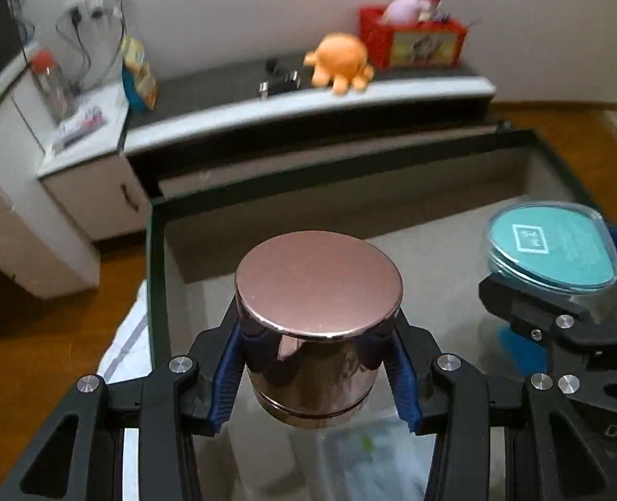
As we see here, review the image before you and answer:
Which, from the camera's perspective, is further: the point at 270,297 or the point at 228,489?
the point at 228,489

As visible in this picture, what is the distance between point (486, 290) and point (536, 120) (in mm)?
1939

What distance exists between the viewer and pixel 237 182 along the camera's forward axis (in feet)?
0.561

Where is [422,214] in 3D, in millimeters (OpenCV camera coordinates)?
(80, -24, 217)

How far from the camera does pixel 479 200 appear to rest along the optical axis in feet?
0.733

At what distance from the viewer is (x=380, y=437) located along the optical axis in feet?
0.401

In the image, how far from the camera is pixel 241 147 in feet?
2.779

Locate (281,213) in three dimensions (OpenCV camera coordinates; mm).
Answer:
(-16, -21, 191)

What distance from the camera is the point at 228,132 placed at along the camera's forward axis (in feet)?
2.594

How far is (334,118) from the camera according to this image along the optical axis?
840 mm

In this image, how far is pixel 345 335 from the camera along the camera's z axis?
0.072 meters

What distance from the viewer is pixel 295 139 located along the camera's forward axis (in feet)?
2.844

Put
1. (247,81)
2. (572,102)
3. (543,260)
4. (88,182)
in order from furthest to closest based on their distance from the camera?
(572,102) → (247,81) → (88,182) → (543,260)

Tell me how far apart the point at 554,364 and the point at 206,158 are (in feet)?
2.954

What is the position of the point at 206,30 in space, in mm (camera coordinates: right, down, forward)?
(-334, -700, 833)

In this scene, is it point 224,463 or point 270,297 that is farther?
point 224,463

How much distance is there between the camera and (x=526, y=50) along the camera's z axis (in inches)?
44.30

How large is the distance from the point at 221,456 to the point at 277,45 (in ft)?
3.753

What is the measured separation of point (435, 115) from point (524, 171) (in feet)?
2.689

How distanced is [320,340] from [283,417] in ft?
0.166

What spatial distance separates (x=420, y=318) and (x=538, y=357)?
7.6cm

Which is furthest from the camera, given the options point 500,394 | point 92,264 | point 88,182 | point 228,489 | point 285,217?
point 92,264

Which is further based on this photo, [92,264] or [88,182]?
[92,264]
